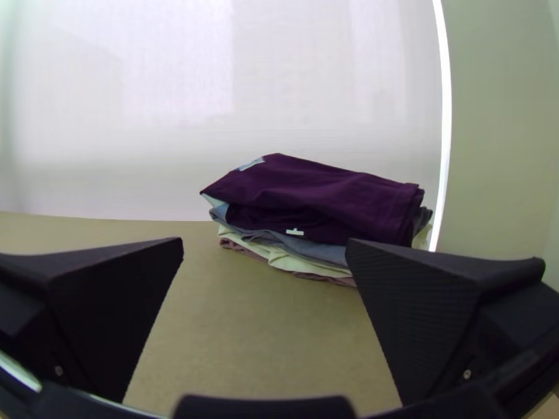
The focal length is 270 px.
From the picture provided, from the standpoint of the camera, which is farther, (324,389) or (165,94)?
(165,94)

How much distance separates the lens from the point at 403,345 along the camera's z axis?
0.224 ft

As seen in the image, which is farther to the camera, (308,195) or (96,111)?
(96,111)

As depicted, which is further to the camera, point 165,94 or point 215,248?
point 165,94

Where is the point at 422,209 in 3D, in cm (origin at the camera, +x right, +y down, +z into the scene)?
(19.0, 0.5, 31.9)

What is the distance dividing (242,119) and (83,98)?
445mm

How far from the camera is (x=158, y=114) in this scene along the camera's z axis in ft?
1.84

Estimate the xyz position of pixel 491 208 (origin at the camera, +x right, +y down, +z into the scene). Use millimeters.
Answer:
(625, 19, 602)

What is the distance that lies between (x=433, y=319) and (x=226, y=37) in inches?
25.33

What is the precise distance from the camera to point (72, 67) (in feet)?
1.58

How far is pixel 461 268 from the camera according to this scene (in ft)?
0.17

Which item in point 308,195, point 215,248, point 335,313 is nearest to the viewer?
point 335,313

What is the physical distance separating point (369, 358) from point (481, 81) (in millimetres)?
814

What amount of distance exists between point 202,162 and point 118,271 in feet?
1.90

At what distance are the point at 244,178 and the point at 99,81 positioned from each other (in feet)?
1.62

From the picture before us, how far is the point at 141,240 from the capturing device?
1.475 feet

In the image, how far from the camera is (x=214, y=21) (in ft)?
1.63

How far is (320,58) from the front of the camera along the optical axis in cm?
55.0

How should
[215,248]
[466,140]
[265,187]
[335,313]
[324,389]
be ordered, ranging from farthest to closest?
[466,140], [215,248], [265,187], [335,313], [324,389]

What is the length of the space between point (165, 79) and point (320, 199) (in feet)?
1.58

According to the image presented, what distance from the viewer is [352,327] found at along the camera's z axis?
262 mm

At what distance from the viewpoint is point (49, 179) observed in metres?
0.58

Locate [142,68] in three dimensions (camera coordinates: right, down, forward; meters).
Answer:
(-0.331, -0.333, 0.516)
